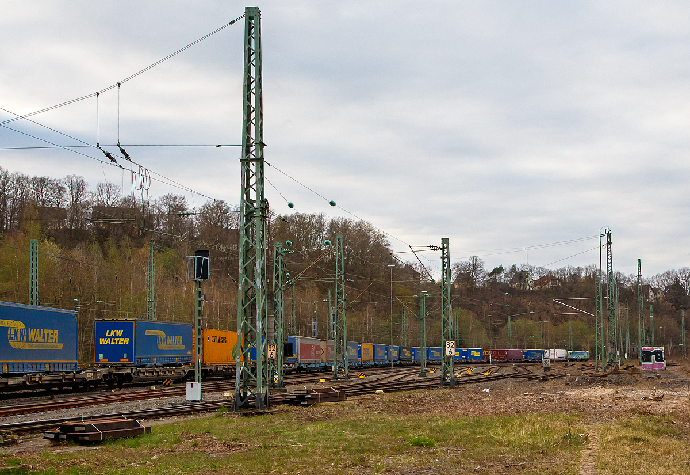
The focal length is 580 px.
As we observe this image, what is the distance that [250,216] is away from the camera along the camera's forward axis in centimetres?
1964

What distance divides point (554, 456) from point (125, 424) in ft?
31.4

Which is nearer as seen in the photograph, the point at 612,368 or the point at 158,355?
the point at 158,355

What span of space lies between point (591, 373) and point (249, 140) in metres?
41.5

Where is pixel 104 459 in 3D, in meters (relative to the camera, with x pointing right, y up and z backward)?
(-4.47, -4.13, -10.80)

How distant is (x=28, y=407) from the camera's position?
2100 cm

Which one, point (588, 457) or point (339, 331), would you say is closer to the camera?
point (588, 457)

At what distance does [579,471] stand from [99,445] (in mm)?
9635

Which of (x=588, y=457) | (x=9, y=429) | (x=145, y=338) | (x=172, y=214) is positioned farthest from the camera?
(x=172, y=214)

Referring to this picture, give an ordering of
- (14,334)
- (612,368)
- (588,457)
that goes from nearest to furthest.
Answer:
(588,457)
(14,334)
(612,368)

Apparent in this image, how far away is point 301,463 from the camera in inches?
417

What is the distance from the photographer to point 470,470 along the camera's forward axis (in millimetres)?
9711

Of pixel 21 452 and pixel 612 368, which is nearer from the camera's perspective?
pixel 21 452

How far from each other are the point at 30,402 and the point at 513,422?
1973cm

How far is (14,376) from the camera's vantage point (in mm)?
25672

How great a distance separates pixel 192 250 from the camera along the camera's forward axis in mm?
66875

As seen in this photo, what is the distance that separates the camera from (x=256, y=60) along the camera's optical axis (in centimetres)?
1994

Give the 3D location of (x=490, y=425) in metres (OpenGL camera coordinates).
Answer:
(3.94, -5.09, -15.76)

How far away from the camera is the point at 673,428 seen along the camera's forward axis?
15.5m

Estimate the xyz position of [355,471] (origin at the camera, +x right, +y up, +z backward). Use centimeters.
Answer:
(17, -397, -988)

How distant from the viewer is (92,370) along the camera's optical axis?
104ft

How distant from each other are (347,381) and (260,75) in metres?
25.1

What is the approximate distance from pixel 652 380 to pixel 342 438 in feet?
120
